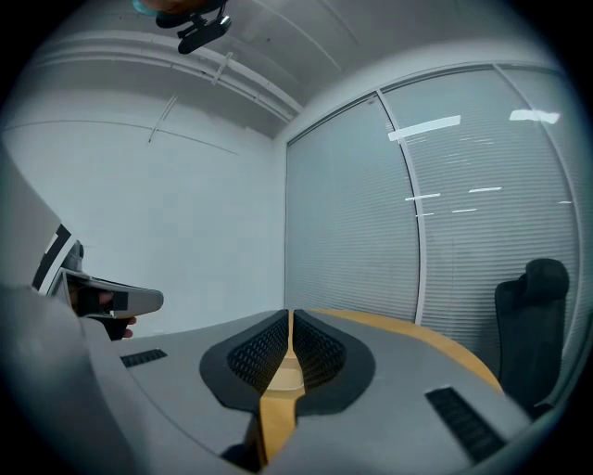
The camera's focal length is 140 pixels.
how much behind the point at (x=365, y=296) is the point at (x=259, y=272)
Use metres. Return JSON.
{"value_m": 0.49}
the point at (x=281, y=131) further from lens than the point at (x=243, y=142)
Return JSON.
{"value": true}
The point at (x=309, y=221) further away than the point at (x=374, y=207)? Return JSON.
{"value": true}
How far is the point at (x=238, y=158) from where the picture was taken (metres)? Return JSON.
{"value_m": 1.21}
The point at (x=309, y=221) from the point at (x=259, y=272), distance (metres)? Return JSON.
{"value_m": 0.64}
